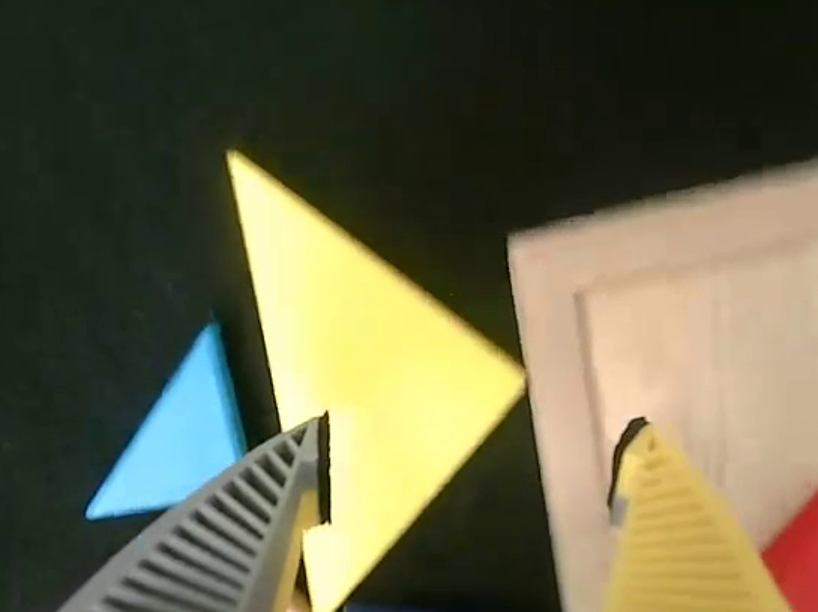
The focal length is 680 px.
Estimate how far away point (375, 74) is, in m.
0.12
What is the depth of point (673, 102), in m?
0.12
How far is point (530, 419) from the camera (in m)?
0.14
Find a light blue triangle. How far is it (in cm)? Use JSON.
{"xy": [176, 435], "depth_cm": 13.9}
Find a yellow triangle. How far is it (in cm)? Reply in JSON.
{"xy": [350, 374], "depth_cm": 13.6}
